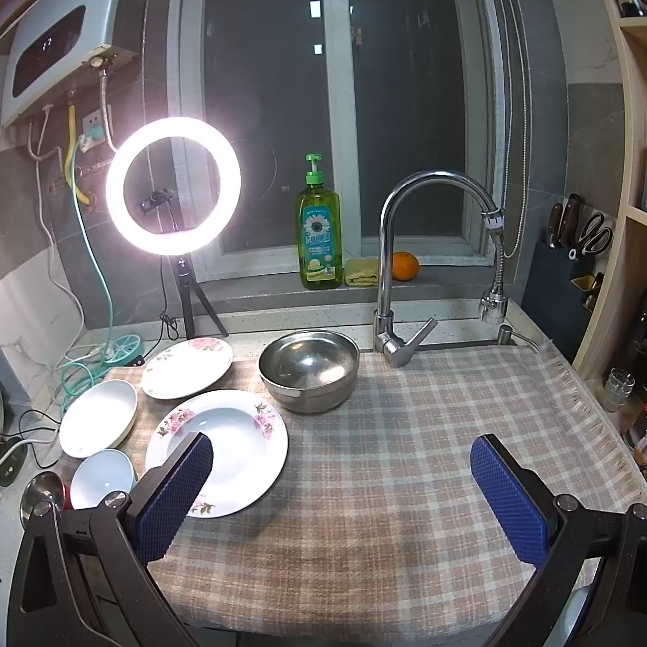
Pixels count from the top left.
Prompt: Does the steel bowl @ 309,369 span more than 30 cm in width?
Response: No

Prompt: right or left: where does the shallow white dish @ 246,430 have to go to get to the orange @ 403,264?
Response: right

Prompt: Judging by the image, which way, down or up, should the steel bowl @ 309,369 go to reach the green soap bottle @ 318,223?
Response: up

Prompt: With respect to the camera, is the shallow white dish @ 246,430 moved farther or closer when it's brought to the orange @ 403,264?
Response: farther

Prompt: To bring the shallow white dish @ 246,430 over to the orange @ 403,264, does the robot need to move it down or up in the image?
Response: up

